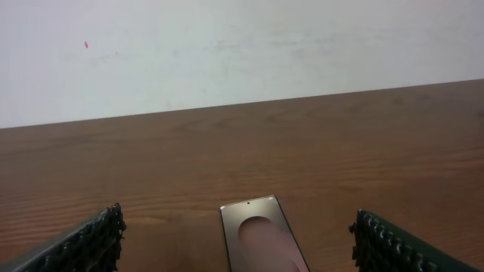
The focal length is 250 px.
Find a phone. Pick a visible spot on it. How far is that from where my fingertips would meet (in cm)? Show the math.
Where the fingertips would meet: at (241, 223), depth ≈ 9.5 cm
Phone: at (262, 248), depth ≈ 27.4 cm
Forward = object depth - fingertip depth = 27.4 - 9.5 = 17.9 cm
Right of the fingertips ≈ 2.2 cm
Down from the fingertips ≈ 9.1 cm
Straight-line distance = √(forward² + right² + down²) = √(17.9² + 2.2² + 9.1²) = 20.2 cm
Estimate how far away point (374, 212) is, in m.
0.311
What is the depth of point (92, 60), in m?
0.523
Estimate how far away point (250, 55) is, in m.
0.582
